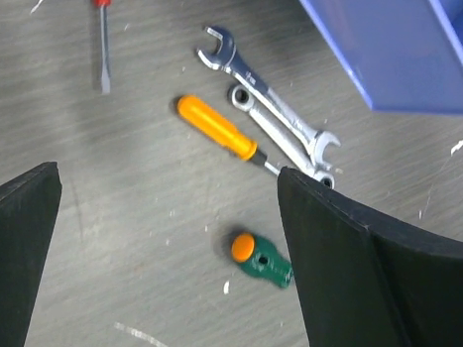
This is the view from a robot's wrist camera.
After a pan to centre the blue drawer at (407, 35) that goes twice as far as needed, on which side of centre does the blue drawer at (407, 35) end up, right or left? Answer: left
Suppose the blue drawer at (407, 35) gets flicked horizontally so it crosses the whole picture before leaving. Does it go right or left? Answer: left
